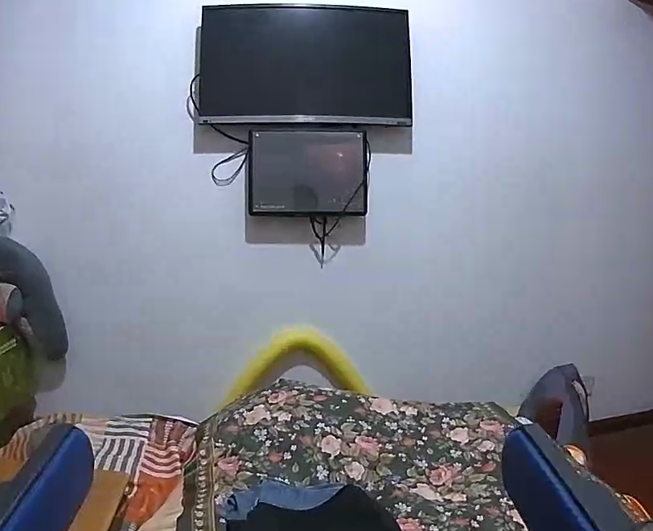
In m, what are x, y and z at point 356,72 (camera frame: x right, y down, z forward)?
(0.109, -0.661, 1.605)

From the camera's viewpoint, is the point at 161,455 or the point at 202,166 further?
the point at 202,166

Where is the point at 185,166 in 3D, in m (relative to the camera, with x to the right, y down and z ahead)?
(-0.483, -0.347, 1.635)

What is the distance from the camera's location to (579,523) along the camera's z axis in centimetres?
7.4

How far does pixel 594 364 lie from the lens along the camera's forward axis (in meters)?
1.921

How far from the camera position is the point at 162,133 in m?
1.613

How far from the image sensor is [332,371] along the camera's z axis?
69.24 inches

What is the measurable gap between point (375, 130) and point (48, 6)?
135.8cm

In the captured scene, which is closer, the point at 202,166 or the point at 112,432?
the point at 112,432

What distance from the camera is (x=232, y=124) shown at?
1598 mm

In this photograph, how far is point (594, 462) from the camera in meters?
1.713

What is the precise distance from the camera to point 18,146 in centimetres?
154.0

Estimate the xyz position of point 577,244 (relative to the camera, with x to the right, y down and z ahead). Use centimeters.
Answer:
(102.7, -9.3, 183.9)

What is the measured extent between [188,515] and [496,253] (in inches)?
58.02

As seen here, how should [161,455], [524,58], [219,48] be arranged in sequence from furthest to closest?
[524,58]
[219,48]
[161,455]

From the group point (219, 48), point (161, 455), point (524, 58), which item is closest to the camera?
point (161, 455)

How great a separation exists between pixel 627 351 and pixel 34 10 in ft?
9.509

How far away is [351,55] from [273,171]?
0.491m

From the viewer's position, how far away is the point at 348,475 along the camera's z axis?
0.797 metres

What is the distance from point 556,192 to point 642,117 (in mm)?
647

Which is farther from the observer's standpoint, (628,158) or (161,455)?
(628,158)

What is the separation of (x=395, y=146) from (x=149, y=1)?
1.054 m

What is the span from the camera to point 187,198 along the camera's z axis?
5.408 ft
